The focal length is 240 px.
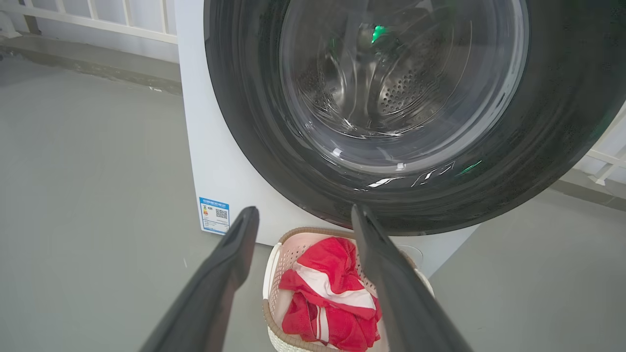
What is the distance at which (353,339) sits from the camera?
0.415 m

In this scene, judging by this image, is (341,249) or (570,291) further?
(570,291)

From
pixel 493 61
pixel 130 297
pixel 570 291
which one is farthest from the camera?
pixel 570 291

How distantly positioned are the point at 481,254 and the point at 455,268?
0.165 meters

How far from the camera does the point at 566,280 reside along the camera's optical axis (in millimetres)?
803

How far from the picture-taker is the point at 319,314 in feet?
1.462

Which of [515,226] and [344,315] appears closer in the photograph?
[344,315]

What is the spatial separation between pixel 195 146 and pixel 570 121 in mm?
560

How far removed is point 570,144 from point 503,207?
118 millimetres

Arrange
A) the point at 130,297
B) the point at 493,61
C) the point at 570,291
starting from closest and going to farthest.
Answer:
the point at 493,61 → the point at 130,297 → the point at 570,291

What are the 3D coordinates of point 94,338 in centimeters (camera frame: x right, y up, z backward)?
(-36.2, -25.3, -36.5)

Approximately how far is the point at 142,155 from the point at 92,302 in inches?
17.05

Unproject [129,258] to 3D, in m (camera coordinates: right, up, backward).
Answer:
(-0.382, -0.151, -0.477)

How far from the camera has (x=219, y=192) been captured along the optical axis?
48.3cm

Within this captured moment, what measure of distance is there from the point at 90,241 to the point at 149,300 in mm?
196

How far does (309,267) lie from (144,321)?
0.313 meters

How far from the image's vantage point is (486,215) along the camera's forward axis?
1.220ft

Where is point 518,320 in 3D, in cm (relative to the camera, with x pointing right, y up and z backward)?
(56.9, -37.5, -62.5)

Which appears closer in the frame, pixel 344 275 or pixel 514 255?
pixel 344 275

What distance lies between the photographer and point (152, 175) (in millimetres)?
651

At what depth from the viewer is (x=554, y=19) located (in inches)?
9.90

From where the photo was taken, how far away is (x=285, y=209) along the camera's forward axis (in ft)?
1.594

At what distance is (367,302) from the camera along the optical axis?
0.434 m
